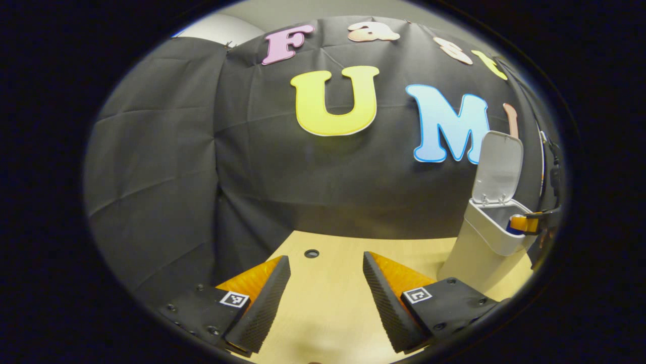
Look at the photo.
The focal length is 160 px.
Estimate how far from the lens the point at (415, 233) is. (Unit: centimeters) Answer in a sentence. The camera's distance to the point at (415, 233) comes out to 59 cm.
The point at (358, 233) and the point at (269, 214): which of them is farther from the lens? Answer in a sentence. When the point at (358, 233) and the point at (269, 214) are compared by camera distance, the farther is the point at (269, 214).
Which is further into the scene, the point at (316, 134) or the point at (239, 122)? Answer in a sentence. Checking the point at (316, 134) against the point at (239, 122), the farther from the camera turns out to be the point at (239, 122).
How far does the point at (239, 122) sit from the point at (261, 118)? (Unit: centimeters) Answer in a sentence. The distance of the point at (261, 118) from the point at (239, 122) is about 15 cm.
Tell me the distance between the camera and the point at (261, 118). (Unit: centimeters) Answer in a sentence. Seen from the camera, the point at (261, 118) lies at a depth of 67 cm.
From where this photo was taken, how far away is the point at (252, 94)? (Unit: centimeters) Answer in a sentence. The camera depth at the point at (252, 94) is 65 cm.
